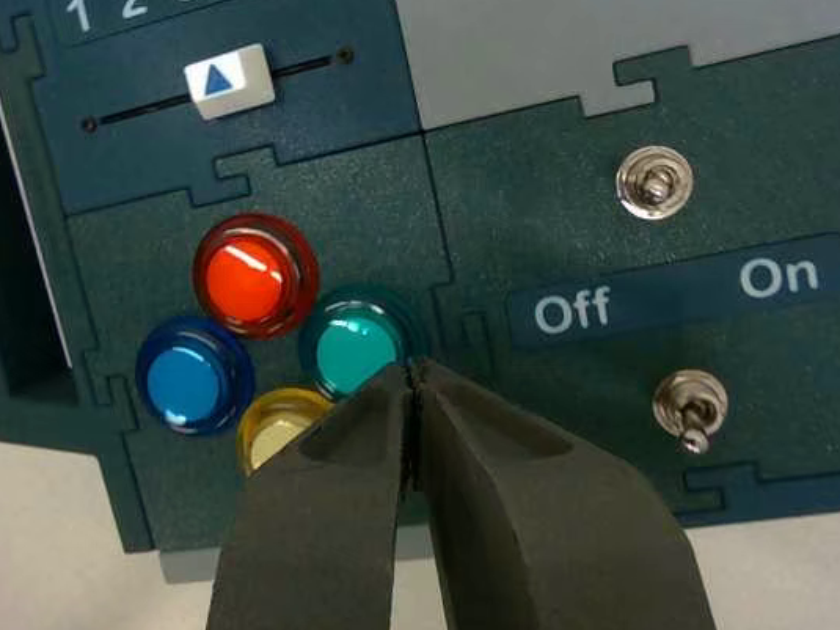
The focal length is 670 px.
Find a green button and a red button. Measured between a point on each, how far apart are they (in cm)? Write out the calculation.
Green button: at (361, 340), depth ≈ 16.2 cm
Red button: at (255, 266), depth ≈ 16.4 cm
Gap in the image plane ≈ 3.2 cm
Depth gap = 16.4 - 16.2 = 0.2 cm
Straight-line distance = √(gap in the image plane² + depth gap²) = √(3.2² + 0.2²) = 3.2 cm
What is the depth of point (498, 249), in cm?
16.2
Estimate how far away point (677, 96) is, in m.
0.151
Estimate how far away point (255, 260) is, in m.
0.164
